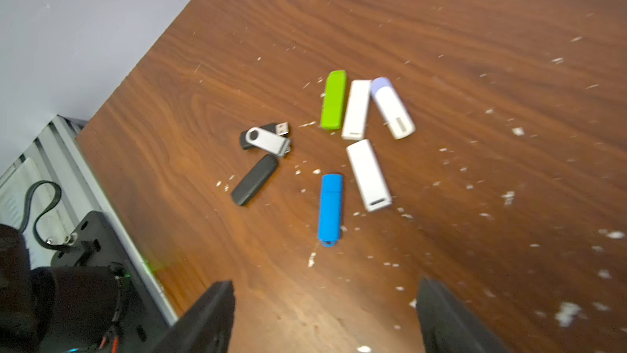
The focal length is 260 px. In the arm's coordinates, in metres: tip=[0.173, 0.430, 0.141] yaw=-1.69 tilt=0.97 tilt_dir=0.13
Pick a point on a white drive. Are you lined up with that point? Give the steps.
White drive: at (374, 193)
Spot straight below the gripper: (370, 294)
Error right in the image ≈ 0.011 m
Error up in the image ≈ 0.069 m
Image right, in the arm's axes = (cos(yaw), sin(yaw)) = (cos(-1.69), sin(-1.69)) = (-0.119, -0.993)
Image up, in the arm's axes = (-sin(yaw), cos(yaw)) = (0.993, -0.119)
Move = error right × image right + error up × image up = 0.011 × (-0.119, -0.993) + 0.069 × (0.993, -0.119) = (0.067, -0.019) m
Target = tip + move = (0.173, 0.430) + (0.067, -0.019) = (0.240, 0.411) m
Distance to move = √(0.067² + (-0.019)²) = 0.070 m
Lined up (within 0.02 m)? 0.070 ≥ 0.02, so no
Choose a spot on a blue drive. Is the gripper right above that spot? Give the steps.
Blue drive: at (330, 209)
Spot straight below the gripper: (370, 294)
Error right in the image ≈ -0.026 m
Error up in the image ≈ 0.058 m
Image right, in the arm's axes = (cos(yaw), sin(yaw)) = (cos(-1.69), sin(-1.69)) = (-0.119, -0.993)
Image up, in the arm's axes = (-sin(yaw), cos(yaw)) = (0.993, -0.119)
Move = error right × image right + error up × image up = -0.026 × (-0.119, -0.993) + 0.058 × (0.993, -0.119) = (0.061, 0.019) m
Target = tip + move = (0.173, 0.430) + (0.061, 0.019) = (0.234, 0.449) m
Distance to move = √(0.061² + 0.019²) = 0.064 m
Lined up (within 0.02 m)? 0.064 ≥ 0.02, so no
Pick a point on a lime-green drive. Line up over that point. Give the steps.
Lime-green drive: at (338, 76)
Spot straight below the gripper: (370, 294)
Error right in the image ≈ -0.015 m
Error up in the image ≈ 0.184 m
Image right, in the arm's axes = (cos(yaw), sin(yaw)) = (cos(-1.69), sin(-1.69)) = (-0.119, -0.993)
Image up, in the arm's axes = (-sin(yaw), cos(yaw)) = (0.993, -0.119)
Move = error right × image right + error up × image up = -0.015 × (-0.119, -0.993) + 0.184 × (0.993, -0.119) = (0.184, -0.007) m
Target = tip + move = (0.173, 0.430) + (0.184, -0.007) = (0.357, 0.423) m
Distance to move = √(0.184² + (-0.007)²) = 0.184 m
Lined up to begin with (within 0.02 m)? 0.184 ≥ 0.02, so no
